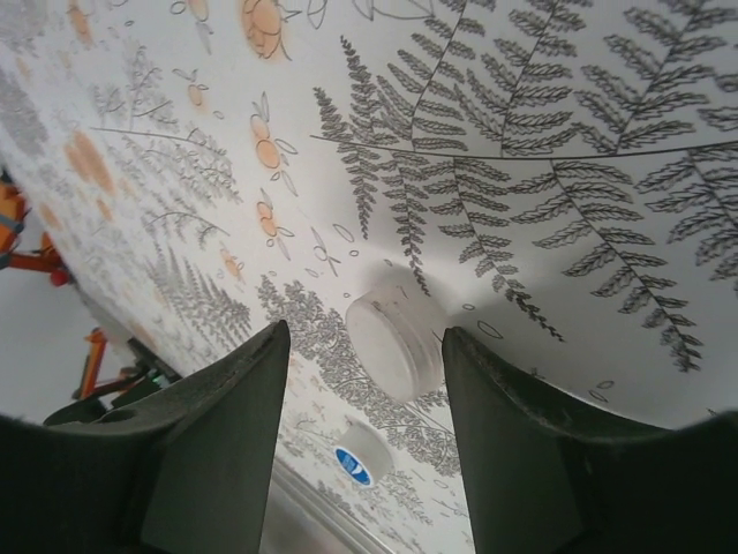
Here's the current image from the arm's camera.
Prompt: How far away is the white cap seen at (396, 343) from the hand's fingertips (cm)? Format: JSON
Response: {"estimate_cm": 1.3}

